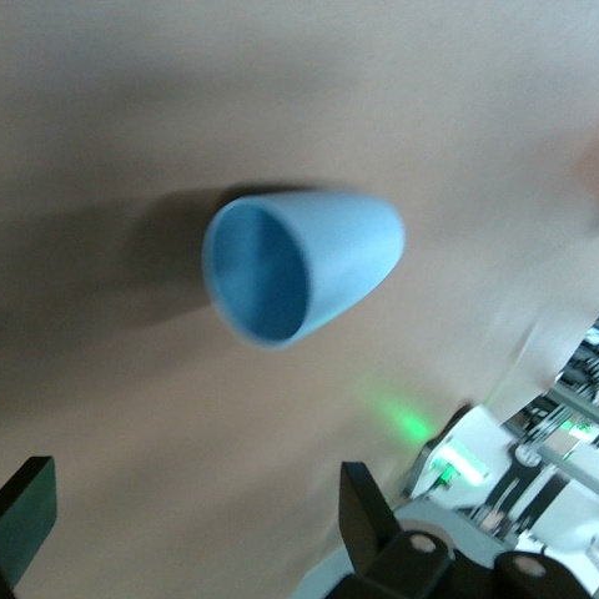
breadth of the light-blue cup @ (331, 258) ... 7.7 cm
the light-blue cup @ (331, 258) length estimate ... 11.5 cm
